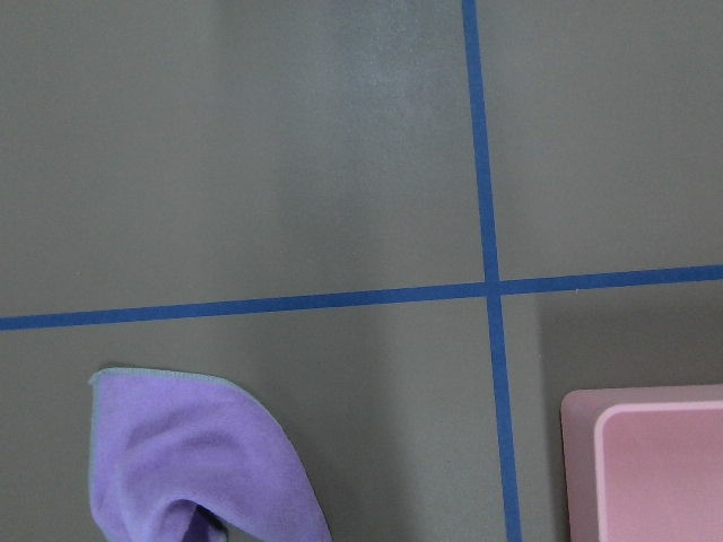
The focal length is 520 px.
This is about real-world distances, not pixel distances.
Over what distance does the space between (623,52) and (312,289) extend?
0.278 metres

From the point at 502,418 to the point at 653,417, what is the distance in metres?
0.098

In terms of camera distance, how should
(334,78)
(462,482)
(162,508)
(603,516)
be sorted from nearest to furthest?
(603,516), (162,508), (462,482), (334,78)

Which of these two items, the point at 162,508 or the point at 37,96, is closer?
the point at 162,508

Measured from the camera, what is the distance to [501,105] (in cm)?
37.5

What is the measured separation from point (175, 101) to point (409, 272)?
22.3 centimetres

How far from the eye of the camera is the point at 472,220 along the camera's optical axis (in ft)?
1.217

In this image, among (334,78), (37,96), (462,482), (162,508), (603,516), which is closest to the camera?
(603,516)

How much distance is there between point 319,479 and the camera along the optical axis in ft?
1.222

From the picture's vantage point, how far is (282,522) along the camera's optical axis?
13.71 inches

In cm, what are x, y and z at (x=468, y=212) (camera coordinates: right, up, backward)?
(7.5, 4.0, -37.2)

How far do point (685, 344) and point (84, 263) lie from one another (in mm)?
437

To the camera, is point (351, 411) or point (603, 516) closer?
point (603, 516)

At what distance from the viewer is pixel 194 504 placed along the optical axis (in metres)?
0.337

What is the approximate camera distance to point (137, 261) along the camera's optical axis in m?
0.396

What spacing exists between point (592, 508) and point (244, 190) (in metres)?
0.301

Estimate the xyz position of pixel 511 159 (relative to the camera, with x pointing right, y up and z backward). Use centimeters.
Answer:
(10.5, 7.8, -37.1)

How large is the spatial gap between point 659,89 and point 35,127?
469 mm

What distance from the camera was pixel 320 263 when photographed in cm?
38.1

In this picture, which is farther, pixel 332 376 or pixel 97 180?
pixel 97 180

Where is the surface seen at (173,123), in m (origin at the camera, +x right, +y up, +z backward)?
(-0.145, 0.112, -0.401)

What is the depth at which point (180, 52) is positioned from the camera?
0.404 meters

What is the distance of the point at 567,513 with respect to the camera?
13.78 inches
